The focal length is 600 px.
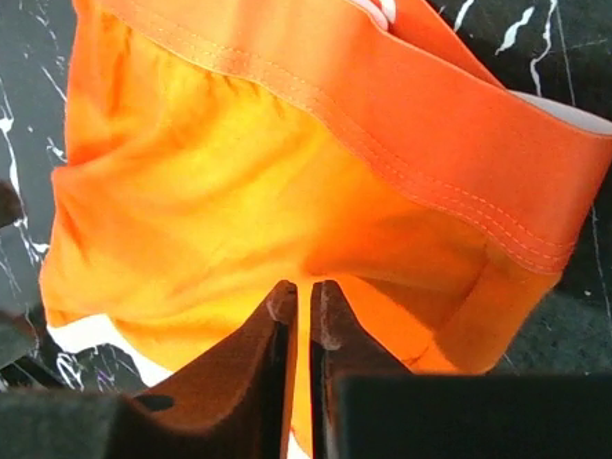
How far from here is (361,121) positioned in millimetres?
134

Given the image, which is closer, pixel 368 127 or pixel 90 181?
pixel 368 127

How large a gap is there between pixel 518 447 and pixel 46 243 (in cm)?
33.2

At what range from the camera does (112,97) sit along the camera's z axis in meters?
0.201

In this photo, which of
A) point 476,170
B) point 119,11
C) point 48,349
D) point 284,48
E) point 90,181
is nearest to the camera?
point 476,170

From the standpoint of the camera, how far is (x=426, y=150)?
0.124m

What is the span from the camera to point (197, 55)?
0.517 feet

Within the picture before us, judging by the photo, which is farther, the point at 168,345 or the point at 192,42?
the point at 168,345

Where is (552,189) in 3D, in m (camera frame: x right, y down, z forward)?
(0.045, -0.007, 0.108)

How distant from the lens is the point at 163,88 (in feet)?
0.597

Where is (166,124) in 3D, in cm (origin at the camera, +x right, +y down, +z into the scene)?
(-4.3, -3.3, 18.7)

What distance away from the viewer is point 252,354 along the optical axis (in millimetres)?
96

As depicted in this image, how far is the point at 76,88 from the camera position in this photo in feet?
0.704

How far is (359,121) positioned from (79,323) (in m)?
0.191

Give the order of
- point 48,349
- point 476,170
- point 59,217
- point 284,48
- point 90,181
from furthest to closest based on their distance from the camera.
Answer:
point 48,349, point 59,217, point 90,181, point 284,48, point 476,170

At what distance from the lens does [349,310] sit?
0.120m

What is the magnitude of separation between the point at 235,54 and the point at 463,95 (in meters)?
0.063

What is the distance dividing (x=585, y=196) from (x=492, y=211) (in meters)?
0.018

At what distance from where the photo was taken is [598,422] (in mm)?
32

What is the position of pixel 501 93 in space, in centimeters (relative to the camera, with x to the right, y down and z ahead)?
(3.7, -2.5, 11.0)

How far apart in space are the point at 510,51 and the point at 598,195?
0.124ft

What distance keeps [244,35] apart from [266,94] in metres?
0.018

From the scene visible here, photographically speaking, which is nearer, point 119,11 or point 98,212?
point 119,11
